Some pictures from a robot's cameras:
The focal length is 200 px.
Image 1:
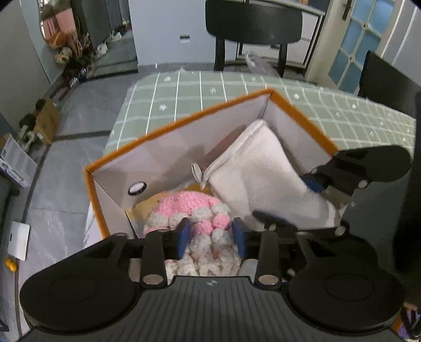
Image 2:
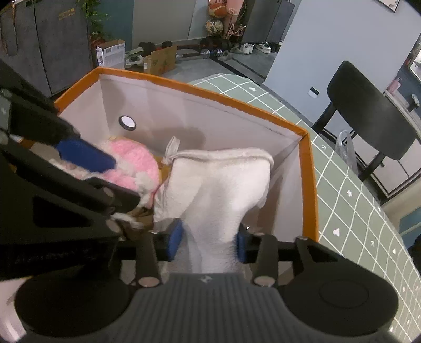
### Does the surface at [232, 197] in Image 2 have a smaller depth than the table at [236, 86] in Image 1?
Yes

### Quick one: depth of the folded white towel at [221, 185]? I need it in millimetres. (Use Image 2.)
143 millimeters

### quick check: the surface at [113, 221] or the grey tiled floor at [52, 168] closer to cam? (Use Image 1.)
The surface at [113, 221]

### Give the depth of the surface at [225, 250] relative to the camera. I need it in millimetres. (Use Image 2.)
111 millimeters

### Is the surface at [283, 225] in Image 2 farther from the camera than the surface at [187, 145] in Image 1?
No

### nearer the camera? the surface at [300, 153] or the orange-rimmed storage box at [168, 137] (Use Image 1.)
The orange-rimmed storage box at [168, 137]

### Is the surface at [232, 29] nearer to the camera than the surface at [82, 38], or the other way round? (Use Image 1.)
The surface at [232, 29]

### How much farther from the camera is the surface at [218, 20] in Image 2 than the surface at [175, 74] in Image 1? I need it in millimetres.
1471 millimeters

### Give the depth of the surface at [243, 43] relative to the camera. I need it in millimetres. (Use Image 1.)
626 millimeters

